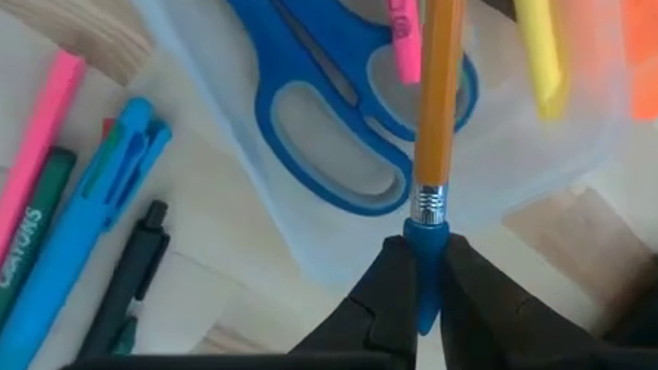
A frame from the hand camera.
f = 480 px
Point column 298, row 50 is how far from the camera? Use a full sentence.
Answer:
The distance between the camera and point column 298, row 50 comes out to 15.7 cm.
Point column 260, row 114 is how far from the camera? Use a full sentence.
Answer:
The distance between the camera and point column 260, row 114 comes out to 16.6 cm.
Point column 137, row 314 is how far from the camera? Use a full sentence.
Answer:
The distance between the camera and point column 137, row 314 comes out to 19.8 cm.
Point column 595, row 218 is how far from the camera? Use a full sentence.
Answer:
The distance between the camera and point column 595, row 218 comes out to 24.2 cm.
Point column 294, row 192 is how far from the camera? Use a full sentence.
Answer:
The distance between the camera and point column 294, row 192 comes out to 19.1 cm.
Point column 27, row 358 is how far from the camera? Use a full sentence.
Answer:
The distance between the camera and point column 27, row 358 comes out to 18.4 cm.
